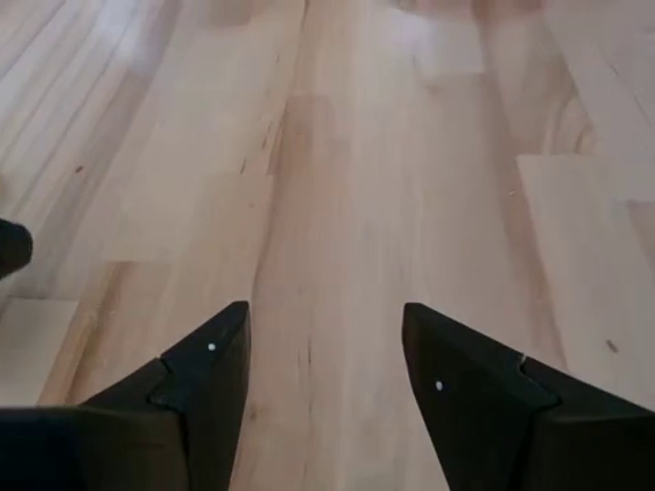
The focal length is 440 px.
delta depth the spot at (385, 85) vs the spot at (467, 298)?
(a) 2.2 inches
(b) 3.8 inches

(b)

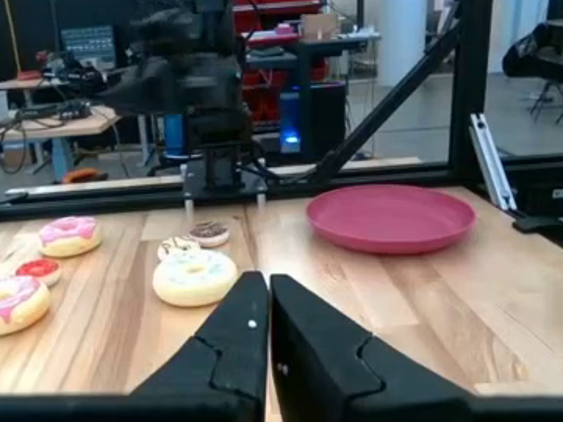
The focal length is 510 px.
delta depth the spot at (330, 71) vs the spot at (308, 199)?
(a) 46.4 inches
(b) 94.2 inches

(b)

